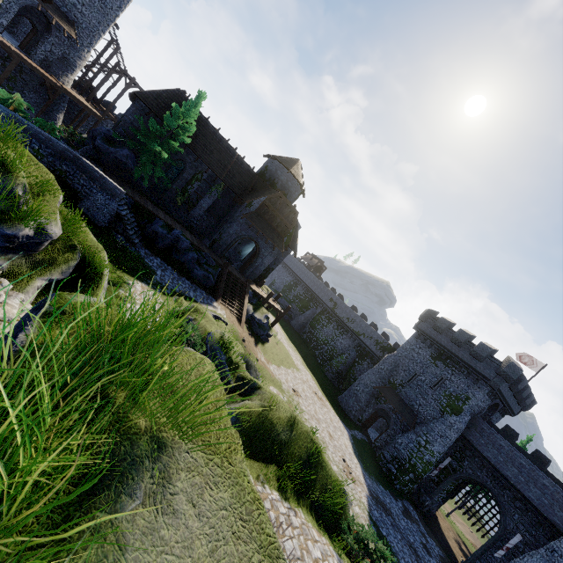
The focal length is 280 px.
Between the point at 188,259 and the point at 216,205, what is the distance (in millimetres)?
8801

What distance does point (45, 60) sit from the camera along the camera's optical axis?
95.1ft

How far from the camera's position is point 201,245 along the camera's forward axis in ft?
86.7

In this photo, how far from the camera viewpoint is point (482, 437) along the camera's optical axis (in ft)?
94.5

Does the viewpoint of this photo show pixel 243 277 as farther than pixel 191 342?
Yes

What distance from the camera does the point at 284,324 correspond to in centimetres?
5066

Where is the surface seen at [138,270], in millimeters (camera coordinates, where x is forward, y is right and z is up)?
(17109, -8688, 668)

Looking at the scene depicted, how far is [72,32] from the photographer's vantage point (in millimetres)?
28641

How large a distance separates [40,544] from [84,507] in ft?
0.70

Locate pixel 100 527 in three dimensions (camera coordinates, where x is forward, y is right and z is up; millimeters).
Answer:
(1422, -913, -1242)

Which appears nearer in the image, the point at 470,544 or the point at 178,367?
the point at 178,367

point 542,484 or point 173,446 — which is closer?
point 173,446

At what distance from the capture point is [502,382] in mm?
27859

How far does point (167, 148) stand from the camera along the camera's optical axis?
2348cm

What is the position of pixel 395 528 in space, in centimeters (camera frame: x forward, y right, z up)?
(2084, 844, -1827)

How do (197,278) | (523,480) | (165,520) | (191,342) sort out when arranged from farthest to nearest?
(523,480) → (197,278) → (191,342) → (165,520)

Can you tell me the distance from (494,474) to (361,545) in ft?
80.2

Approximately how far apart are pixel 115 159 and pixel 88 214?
269 inches

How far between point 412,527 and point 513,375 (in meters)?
16.8

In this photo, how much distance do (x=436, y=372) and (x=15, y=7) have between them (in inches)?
2152

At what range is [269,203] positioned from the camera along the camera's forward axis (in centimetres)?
2828

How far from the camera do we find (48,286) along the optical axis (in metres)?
7.79

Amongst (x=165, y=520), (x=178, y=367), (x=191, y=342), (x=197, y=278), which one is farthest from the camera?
(x=197, y=278)
